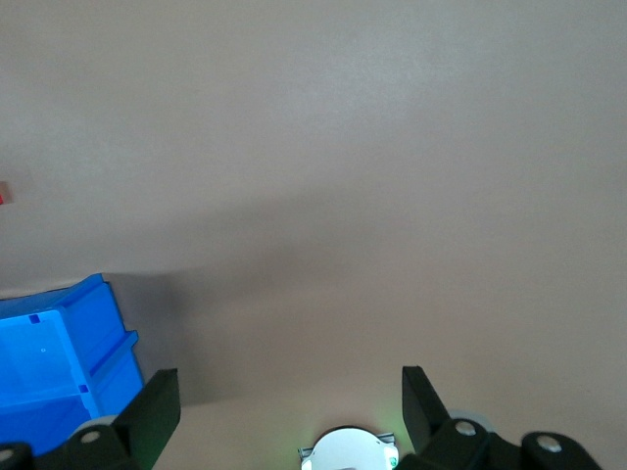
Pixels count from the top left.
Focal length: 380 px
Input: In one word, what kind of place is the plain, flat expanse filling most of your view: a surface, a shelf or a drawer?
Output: Surface
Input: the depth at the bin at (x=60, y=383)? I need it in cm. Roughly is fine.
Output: 69 centimeters
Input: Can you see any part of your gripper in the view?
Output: Yes, the dark fingers of my gripper are visible along the bottom edge.
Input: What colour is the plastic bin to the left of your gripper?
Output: The plastic bin is bright blue.
